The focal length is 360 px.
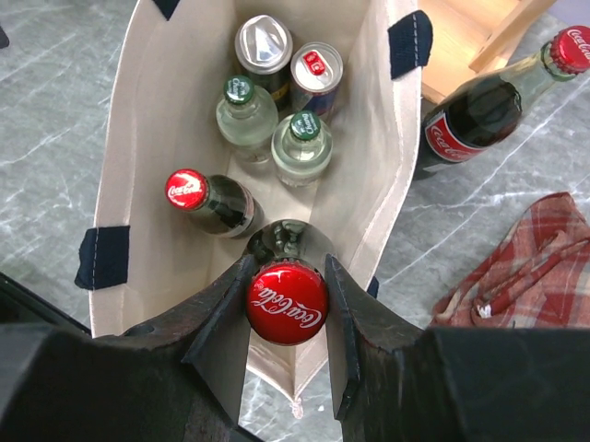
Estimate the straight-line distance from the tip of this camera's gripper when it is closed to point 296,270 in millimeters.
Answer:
29

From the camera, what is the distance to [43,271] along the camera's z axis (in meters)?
0.47

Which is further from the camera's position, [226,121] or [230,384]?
[226,121]

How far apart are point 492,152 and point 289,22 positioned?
1.068 feet

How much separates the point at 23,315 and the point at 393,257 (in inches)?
18.88

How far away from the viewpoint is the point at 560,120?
502mm

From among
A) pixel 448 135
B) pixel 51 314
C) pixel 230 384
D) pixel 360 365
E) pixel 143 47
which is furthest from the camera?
pixel 51 314

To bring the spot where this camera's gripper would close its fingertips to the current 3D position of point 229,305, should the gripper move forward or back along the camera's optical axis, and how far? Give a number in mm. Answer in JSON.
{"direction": "back", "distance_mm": 57}

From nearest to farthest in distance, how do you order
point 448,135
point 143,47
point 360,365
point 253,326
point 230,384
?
point 360,365
point 230,384
point 253,326
point 143,47
point 448,135

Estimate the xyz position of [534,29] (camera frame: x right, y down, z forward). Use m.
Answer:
(0.330, -0.271, 0.509)

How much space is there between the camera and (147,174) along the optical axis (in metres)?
0.26

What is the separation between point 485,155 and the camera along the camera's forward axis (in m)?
0.50

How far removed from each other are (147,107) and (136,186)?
58 mm

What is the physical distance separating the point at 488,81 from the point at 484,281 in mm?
271

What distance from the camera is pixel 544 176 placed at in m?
0.50

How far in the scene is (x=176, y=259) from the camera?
1.054 ft

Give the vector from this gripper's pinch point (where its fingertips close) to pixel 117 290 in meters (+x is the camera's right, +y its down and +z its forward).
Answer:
(-0.114, 0.028, 0.083)

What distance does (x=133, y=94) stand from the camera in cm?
23.7

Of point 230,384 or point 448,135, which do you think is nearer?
point 230,384

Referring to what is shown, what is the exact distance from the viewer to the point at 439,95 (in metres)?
0.45

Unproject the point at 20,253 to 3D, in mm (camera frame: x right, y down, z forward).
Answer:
(-365, 45, 465)

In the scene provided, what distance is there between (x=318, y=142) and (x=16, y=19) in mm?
469

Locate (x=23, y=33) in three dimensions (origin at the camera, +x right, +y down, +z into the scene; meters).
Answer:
(-0.376, -0.250, 0.484)

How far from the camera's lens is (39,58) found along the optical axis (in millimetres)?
482

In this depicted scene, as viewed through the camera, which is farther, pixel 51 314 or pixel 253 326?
pixel 51 314

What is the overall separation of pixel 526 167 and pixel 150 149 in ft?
1.58

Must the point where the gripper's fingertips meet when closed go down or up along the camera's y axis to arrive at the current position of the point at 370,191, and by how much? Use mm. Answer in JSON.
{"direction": "up", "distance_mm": 41}
